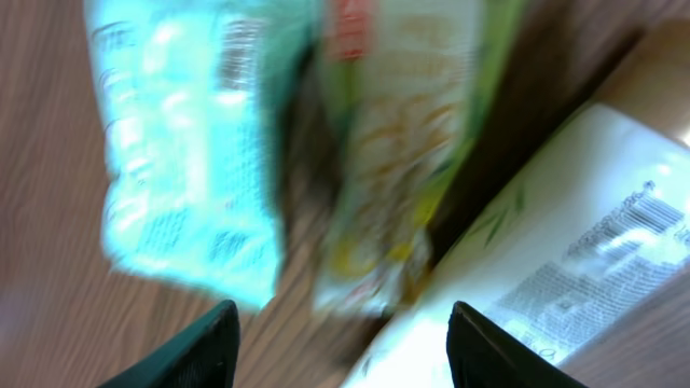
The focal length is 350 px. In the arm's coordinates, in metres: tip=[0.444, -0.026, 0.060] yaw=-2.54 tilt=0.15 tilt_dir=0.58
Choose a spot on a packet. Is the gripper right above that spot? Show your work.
Packet: pixel (195, 58)
Going straight down, the gripper lands at: (366, 204)
Error right in the image ≈ -0.061 m
Error up in the image ≈ 0.063 m
Image right, in the arm's axes = (cos(yaw), sin(yaw)) = (cos(-2.54), sin(-2.54)) = (-0.824, -0.566)
Image up, in the arm's axes = (-sin(yaw), cos(yaw)) = (0.566, -0.824)
Move = error right * image right + error up * image up = -0.061 * (-0.824, -0.566) + 0.063 * (0.566, -0.824) = (0.086, -0.017) m
Goal = tip + move = (0.444, -0.026) + (0.086, -0.017) = (0.530, -0.043) m
Length of the move = sqrt(0.086^2 + (-0.017)^2) = 0.088 m
Lined up (within 0.02 m)? 0.088 >= 0.02, so no
